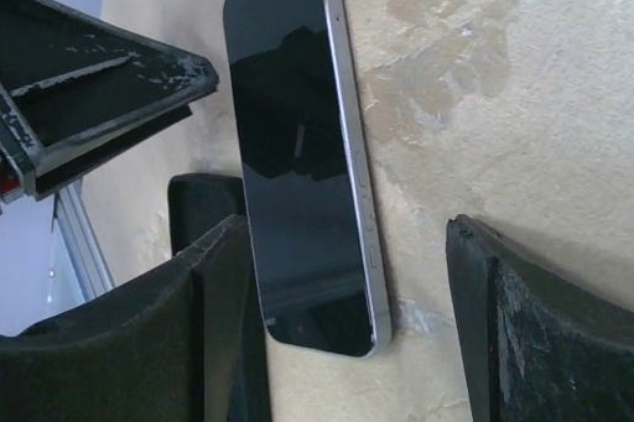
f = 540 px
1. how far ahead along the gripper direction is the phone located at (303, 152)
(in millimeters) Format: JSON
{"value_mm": 42}
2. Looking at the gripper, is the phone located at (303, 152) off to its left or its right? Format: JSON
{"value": "left"}
